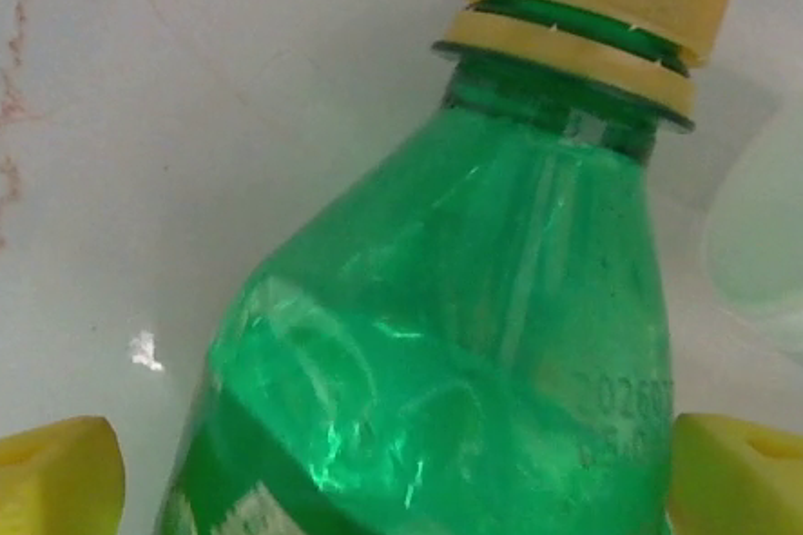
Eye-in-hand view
Q1. The green bottle at pixel <470, 370> relative to the end effector axis, up/down, as seen from the wrist camera? (in cm)
A1. up: 2.5 cm

Q2. How much lateral travel brings the tool tip in line with the green bottle at pixel <470, 370>? (in cm)
A2. right: 0.7 cm

